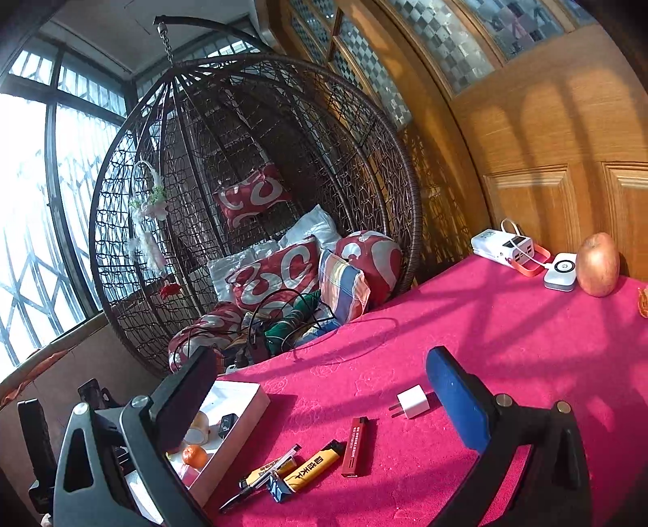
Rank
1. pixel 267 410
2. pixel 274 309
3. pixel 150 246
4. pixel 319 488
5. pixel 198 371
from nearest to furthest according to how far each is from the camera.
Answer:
pixel 198 371 < pixel 319 488 < pixel 267 410 < pixel 150 246 < pixel 274 309

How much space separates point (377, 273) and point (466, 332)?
0.736ft

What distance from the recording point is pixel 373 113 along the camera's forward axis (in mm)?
512

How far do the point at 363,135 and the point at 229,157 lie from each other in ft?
1.928

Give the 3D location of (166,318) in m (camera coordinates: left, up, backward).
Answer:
(0.546, -0.160, -0.744)

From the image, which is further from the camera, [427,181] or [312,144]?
[312,144]

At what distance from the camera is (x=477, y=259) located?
18.59 inches

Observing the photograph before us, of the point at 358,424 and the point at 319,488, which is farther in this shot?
the point at 358,424

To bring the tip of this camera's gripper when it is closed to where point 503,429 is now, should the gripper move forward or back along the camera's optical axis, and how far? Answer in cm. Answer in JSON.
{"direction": "back", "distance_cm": 8.1}

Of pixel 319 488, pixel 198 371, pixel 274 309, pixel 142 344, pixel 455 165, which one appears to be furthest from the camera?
pixel 274 309

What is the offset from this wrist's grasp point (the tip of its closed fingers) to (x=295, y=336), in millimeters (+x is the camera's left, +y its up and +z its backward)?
(70, -127, -504)

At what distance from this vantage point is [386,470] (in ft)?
0.600

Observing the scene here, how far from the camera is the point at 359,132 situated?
0.669 m

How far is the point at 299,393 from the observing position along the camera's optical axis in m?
0.363

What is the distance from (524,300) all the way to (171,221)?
1.143 m

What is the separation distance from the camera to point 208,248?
1033 millimetres

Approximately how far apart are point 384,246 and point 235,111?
0.747m

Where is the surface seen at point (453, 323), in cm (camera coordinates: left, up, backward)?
(-20.5, -7.8, -34.6)

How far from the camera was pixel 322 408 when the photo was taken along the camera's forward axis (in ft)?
1.027

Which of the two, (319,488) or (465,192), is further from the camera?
(465,192)

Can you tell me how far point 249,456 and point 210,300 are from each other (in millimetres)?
789

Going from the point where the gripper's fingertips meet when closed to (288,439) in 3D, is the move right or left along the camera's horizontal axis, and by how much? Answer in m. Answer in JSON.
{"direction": "left", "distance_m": 0.045}

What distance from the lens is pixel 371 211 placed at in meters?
0.793

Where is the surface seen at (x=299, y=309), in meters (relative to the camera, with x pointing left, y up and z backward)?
(0.067, -0.107, -0.732)

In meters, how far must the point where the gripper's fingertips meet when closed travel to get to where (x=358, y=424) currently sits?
0.184

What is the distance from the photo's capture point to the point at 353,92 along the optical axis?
1.661ft

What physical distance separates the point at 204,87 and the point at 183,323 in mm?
847
